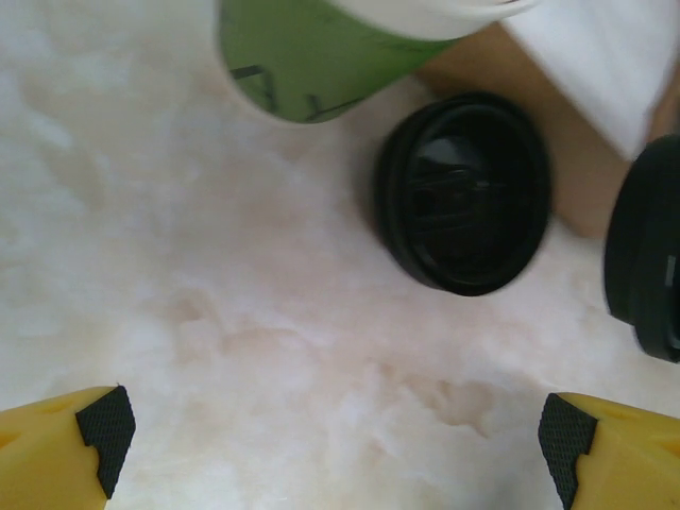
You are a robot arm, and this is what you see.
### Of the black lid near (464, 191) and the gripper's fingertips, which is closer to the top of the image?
the black lid near (464, 191)

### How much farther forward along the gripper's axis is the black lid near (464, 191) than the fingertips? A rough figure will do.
12 centimeters

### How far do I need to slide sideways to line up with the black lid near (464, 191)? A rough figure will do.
6 centimeters right

